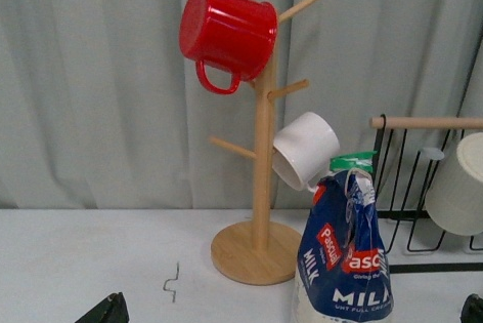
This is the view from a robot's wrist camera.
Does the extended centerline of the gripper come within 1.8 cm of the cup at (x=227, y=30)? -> Nope.
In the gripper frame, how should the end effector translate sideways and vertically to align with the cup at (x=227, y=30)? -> Left by 27 mm, then up by 29 mm.
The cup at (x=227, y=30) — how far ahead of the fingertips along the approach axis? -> 303 mm.
